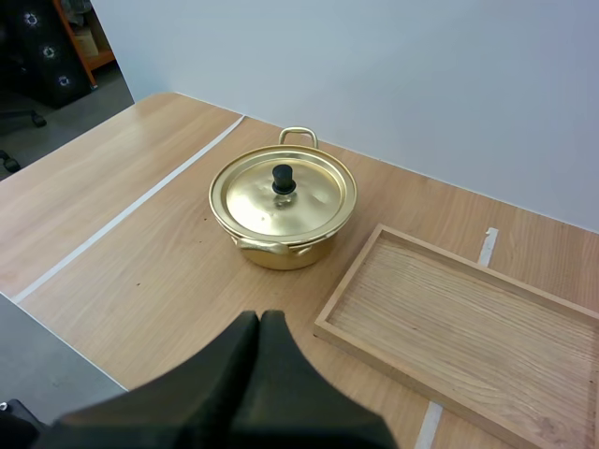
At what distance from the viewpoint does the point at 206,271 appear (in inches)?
17.19

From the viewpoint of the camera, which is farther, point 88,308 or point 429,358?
point 88,308

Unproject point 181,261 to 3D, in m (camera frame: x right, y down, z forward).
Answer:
(-0.149, 0.042, 0.447)

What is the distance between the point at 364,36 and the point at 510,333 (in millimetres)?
385

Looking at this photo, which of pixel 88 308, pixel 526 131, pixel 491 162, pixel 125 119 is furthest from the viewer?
pixel 125 119

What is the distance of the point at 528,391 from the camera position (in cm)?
33.1

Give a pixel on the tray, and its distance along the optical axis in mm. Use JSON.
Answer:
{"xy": [450, 317], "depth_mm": 382}

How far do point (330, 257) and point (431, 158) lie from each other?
8.62 inches

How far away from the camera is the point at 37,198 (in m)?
0.528

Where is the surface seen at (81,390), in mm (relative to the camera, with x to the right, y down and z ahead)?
(-650, 482, 1063)

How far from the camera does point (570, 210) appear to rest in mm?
467

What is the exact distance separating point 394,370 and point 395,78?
0.358m

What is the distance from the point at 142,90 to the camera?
78.5 centimetres

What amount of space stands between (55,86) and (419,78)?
7.856ft

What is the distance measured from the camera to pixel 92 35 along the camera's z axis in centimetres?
230.0

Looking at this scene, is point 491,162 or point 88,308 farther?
point 491,162

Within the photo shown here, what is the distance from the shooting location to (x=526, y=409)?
0.321m

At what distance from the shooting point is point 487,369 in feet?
1.133
